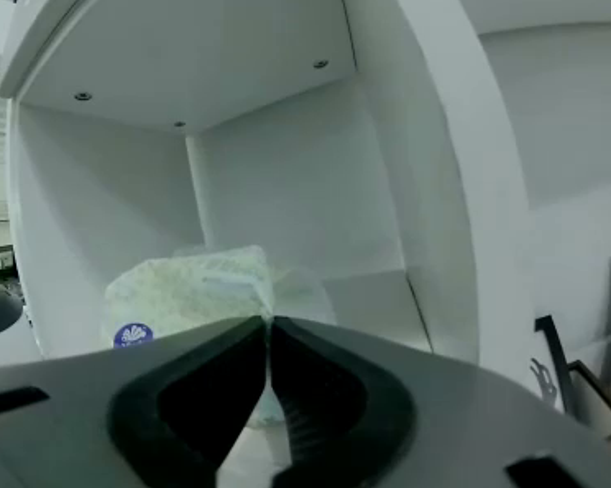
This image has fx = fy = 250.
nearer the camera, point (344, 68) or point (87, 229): point (87, 229)
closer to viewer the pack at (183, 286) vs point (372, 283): pack at (183, 286)
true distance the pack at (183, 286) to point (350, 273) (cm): 21
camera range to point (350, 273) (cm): 30
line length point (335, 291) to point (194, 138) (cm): 28
